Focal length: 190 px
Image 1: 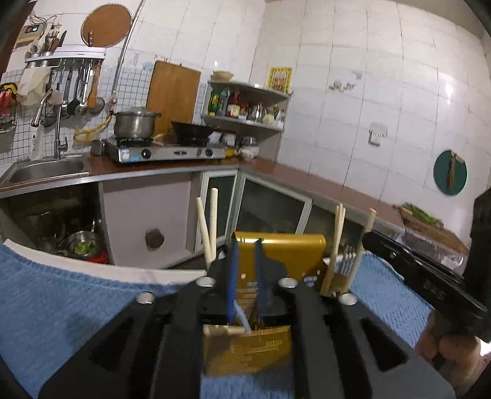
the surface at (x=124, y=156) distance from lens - 0.75 meters
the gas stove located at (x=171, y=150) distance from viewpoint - 0.95 meters
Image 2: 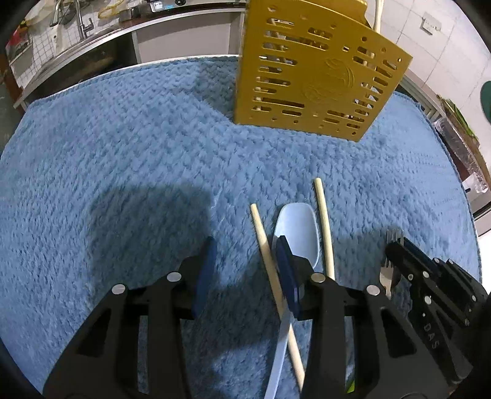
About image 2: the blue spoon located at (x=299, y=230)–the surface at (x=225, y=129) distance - 0.11 meters
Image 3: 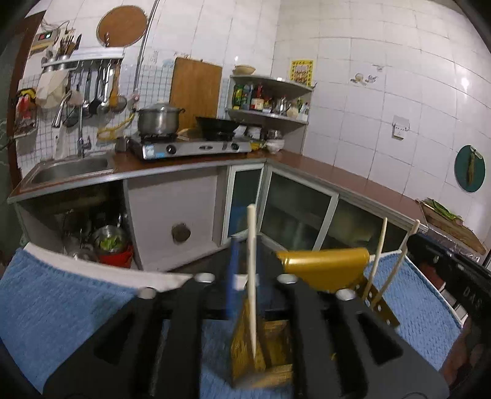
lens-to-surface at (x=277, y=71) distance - 1.64 meters
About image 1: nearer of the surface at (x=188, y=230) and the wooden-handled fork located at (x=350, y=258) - the wooden-handled fork located at (x=350, y=258)
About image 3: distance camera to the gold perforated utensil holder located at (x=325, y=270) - 0.15 meters
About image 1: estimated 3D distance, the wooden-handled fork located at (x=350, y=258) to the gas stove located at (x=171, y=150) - 0.97 meters
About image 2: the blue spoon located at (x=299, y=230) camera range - 0.13 meters
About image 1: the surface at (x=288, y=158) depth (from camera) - 1.71 meters
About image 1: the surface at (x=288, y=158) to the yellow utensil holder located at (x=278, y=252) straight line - 1.62 meters
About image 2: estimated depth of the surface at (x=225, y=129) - 0.17 meters
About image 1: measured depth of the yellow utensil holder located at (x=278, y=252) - 0.19 meters
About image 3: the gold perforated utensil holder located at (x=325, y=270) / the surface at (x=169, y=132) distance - 1.00 meters
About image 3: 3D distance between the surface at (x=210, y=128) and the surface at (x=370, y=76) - 1.33 meters
